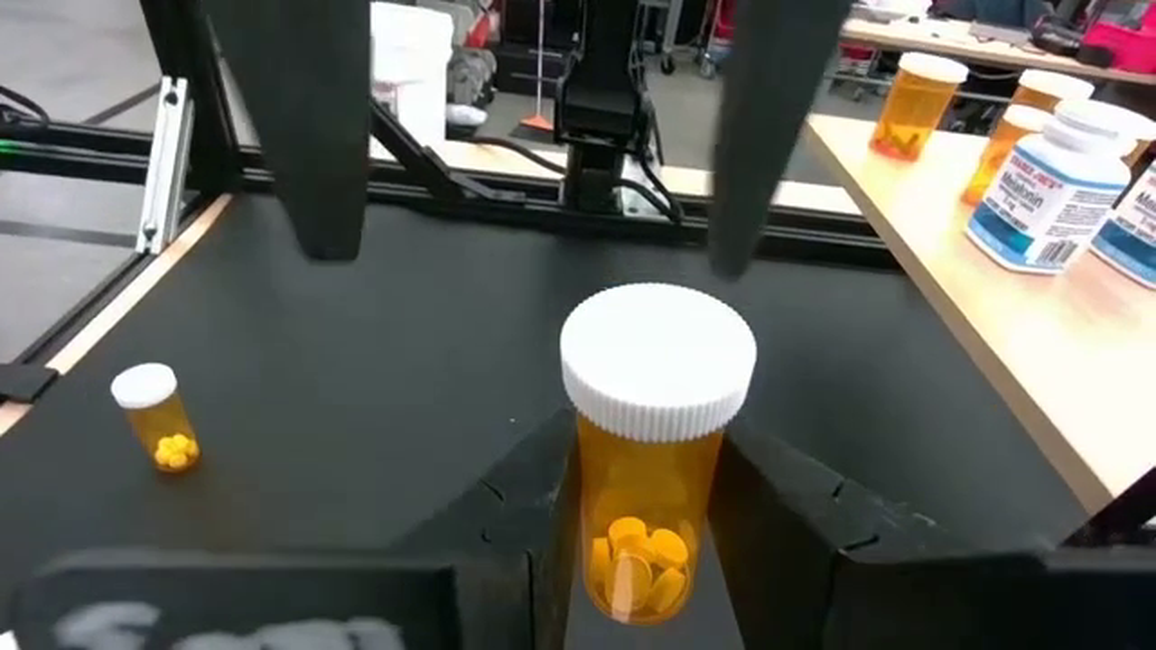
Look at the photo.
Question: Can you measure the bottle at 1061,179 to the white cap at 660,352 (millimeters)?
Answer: 320 mm

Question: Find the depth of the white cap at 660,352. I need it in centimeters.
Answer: 8.0 cm

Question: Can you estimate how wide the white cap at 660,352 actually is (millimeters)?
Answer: 26 mm

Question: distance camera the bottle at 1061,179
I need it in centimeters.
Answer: 28.9 cm

